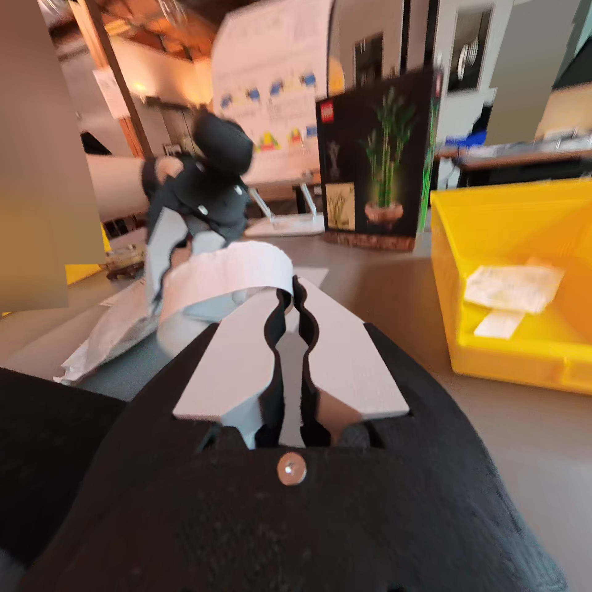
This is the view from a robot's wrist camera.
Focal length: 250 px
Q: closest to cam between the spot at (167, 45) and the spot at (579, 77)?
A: spot at (579, 77)
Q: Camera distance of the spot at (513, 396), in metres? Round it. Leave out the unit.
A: 0.2
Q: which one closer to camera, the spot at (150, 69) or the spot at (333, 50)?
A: spot at (333, 50)
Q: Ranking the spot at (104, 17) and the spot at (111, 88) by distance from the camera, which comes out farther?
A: spot at (104, 17)
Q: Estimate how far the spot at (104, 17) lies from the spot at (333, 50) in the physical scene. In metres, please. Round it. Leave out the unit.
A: 3.9
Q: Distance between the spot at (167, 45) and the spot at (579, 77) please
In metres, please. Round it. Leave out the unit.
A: 6.7
